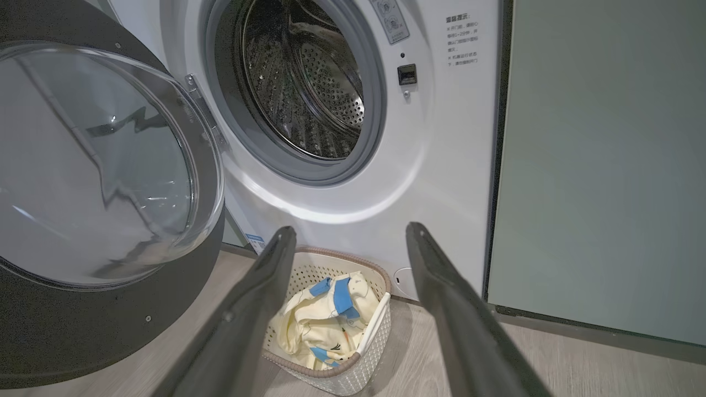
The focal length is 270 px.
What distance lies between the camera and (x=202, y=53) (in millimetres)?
442

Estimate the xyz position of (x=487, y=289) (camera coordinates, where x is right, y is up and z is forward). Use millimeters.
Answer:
(236, -159, 468)

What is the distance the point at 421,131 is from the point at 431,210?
12.4 centimetres

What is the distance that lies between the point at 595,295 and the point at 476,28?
0.403 metres

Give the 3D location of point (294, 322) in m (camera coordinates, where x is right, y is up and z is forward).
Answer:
(-0.108, -0.232, 0.503)

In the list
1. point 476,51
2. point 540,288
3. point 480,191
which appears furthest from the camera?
point 540,288

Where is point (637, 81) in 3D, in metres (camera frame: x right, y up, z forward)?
(0.251, 0.104, 0.223)

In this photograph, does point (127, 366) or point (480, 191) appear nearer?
point (480, 191)

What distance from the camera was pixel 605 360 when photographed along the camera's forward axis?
0.440m

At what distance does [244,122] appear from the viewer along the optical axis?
52.0 centimetres

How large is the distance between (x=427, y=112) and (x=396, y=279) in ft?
1.176

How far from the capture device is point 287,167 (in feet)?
1.741

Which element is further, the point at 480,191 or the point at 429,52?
the point at 480,191

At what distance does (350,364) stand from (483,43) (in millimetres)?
425

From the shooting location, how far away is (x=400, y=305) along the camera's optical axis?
0.614 m

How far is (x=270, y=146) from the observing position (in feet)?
1.779

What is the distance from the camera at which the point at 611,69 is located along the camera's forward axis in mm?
227

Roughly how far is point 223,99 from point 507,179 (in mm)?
480

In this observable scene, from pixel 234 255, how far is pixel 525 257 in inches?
33.87

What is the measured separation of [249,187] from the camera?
23.23 inches

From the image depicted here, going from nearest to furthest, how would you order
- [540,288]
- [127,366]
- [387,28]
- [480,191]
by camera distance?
[387,28] < [480,191] < [540,288] < [127,366]

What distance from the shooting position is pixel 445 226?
16.49 inches

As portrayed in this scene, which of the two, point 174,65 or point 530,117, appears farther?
point 174,65
